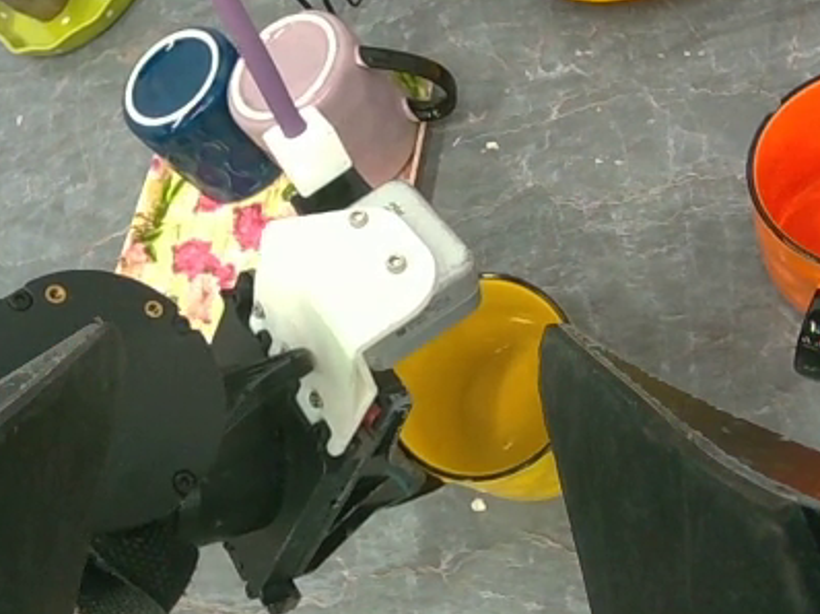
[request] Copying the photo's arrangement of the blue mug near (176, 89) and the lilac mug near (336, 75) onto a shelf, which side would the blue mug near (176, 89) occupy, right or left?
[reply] Left.
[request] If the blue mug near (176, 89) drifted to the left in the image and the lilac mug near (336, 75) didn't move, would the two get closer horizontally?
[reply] No.
